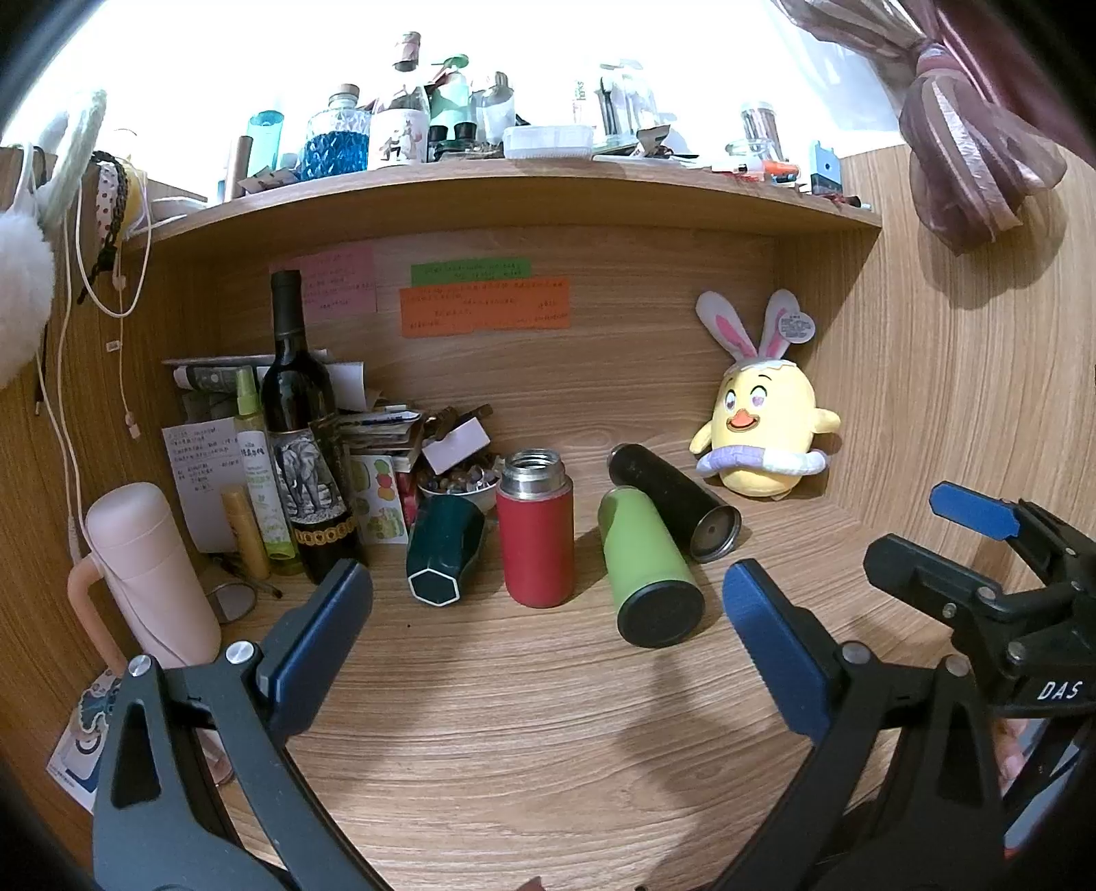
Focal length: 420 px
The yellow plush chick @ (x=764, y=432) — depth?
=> 45.7 centimetres
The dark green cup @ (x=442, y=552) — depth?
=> 33.9 centimetres
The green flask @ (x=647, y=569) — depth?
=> 29.0 centimetres
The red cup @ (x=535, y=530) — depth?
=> 31.7 centimetres
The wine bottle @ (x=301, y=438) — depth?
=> 31.4 centimetres
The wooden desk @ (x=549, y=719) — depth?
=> 23.3 centimetres
